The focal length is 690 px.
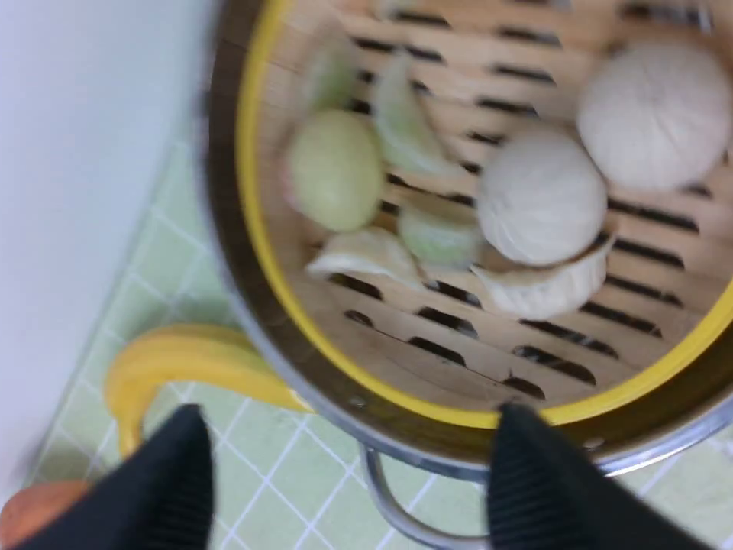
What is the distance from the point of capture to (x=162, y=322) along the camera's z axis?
419 mm

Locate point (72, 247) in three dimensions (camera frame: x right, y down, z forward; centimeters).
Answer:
(-17.0, -1.6, 39.2)

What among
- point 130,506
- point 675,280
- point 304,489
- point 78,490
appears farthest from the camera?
point 78,490

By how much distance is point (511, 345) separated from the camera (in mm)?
295

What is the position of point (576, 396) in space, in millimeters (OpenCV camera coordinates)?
(83, 48, 277)

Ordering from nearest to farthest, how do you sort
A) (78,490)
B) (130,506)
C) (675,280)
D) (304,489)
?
1. (130,506)
2. (675,280)
3. (304,489)
4. (78,490)

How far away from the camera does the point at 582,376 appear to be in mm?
290

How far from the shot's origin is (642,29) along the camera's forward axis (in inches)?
10.21

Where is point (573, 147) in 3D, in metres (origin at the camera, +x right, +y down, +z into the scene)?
(0.077, -0.048, 0.263)

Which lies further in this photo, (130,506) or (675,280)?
(675,280)

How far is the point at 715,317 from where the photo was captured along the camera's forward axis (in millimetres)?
250

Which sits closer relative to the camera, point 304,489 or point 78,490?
point 304,489

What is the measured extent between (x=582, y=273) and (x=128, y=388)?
0.269 metres

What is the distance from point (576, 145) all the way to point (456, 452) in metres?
0.129

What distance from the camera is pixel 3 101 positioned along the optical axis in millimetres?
310

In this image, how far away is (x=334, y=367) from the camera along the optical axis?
0.310 m

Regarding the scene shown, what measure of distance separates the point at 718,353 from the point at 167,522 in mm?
229

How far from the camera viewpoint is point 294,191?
301 mm

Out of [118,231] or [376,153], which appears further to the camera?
[118,231]

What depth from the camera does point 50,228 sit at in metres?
0.371

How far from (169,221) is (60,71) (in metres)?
0.107

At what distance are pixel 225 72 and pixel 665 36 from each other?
17.7 centimetres

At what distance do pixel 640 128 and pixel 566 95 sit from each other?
0.041m
